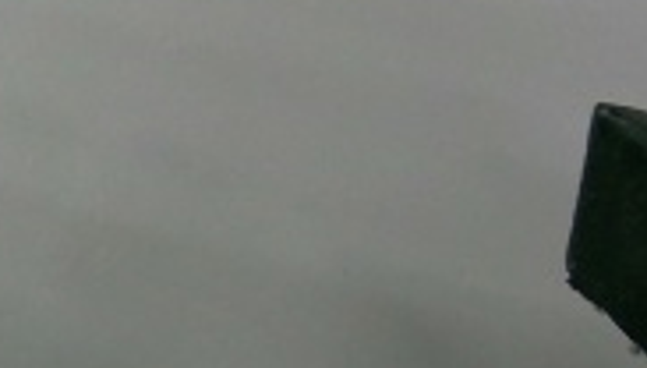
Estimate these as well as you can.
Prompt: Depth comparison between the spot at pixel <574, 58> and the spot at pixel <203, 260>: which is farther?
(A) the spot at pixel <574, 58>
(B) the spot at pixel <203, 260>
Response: A

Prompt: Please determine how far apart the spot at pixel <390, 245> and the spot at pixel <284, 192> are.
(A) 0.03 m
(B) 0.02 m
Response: B

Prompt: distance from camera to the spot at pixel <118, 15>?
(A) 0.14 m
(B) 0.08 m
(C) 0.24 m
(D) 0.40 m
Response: A

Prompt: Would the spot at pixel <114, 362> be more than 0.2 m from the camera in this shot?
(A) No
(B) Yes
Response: A

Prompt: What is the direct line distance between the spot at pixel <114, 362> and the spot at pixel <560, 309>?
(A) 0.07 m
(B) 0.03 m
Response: A

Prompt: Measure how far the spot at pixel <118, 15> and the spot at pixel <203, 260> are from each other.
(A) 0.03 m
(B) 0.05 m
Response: B

